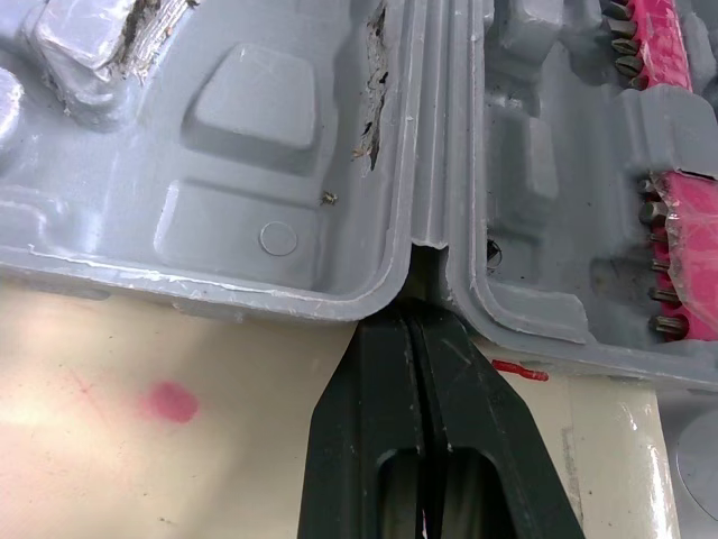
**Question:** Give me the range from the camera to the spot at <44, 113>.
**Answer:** 8.2 cm.

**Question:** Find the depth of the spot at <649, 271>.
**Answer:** 11.8 cm.

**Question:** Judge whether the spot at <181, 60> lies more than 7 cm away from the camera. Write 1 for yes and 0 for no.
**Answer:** 1

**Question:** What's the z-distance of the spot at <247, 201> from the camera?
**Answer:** 9.1 cm.

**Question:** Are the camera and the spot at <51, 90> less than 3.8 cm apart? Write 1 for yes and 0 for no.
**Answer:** 0

